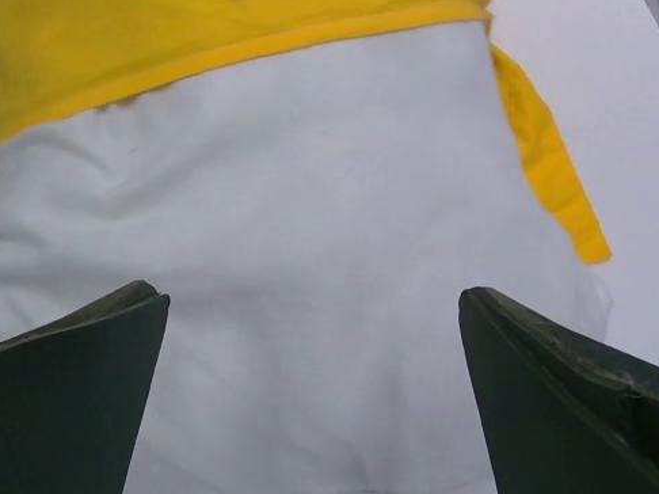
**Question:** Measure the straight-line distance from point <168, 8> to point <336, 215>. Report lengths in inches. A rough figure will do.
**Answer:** Just about 4 in.

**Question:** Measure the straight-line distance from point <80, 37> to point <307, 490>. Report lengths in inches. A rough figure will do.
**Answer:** Just about 9 in.

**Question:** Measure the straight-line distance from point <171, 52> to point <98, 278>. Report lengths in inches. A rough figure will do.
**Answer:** Just about 4 in.

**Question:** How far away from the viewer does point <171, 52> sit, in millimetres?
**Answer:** It's 221 mm away.

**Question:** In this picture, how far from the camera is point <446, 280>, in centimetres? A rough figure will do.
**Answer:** Maybe 23 cm.

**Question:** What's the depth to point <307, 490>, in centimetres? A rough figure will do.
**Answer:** 24 cm, roughly.

